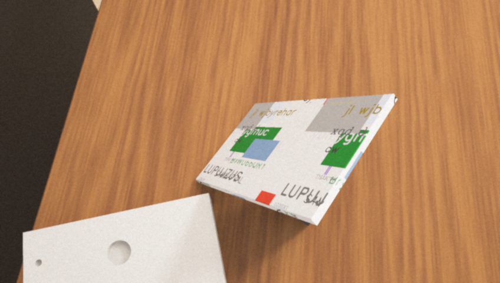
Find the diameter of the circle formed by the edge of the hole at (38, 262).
around 0.2 inches
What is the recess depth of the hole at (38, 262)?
around 0.2 inches
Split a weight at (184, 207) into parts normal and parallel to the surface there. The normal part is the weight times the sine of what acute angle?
around 90°
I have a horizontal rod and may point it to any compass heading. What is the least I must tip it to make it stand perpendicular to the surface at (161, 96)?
around 90°
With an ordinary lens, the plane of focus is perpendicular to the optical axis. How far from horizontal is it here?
around 21°
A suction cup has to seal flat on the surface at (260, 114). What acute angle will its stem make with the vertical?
around 52°
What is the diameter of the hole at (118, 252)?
around 0.7 inches
